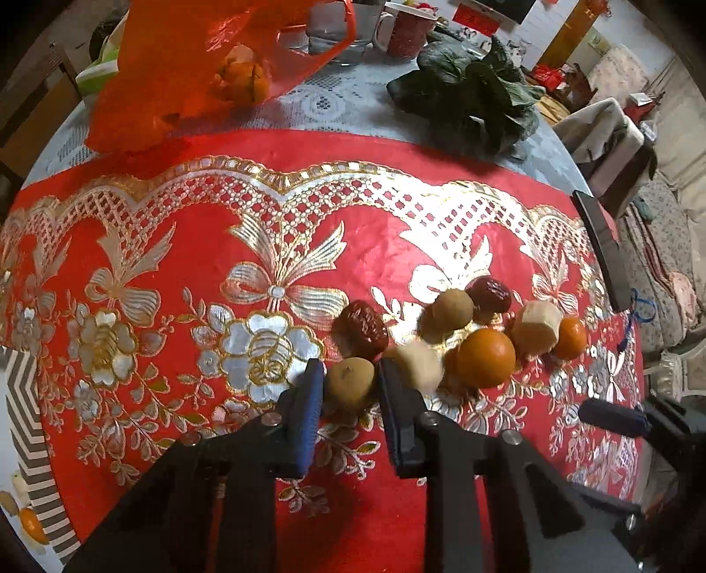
Q: Checking: how far is pixel (317, 67) from pixel (445, 79)?
(A) 116 millimetres
(B) 77 millimetres
A: A
Q: farther from camera: pixel (293, 217) than pixel (263, 339)?
(A) Yes
(B) No
A: A
Q: Camera-to-pixel (264, 420) range?
(A) 78 millimetres
(B) 45 millimetres
A: A
Q: distance from camera to pixel (445, 79)?
(A) 95 millimetres
(B) 178 millimetres
(C) 334 millimetres
(D) 50 millimetres
A: B
Q: Can you tell how far pixel (514, 426) is from the camera?
(A) 49 millimetres
(B) 83 millimetres
(C) 29 millimetres
(D) 140 millimetres
A: D
Q: distance from pixel (263, 339) to pixel (293, 217)?
(A) 75 millimetres
(B) 44 millimetres
(C) 26 millimetres
(D) 128 millimetres
A: A
Q: For this image, is pixel (457, 224) less than 90 millimetres away from the camera?
(A) Yes
(B) No
A: B
Q: What is the true 3D distance from pixel (514, 426) to pixel (457, 224)?
(A) 146 millimetres
(B) 73 millimetres
(C) 18 millimetres
(D) 36 millimetres
A: A
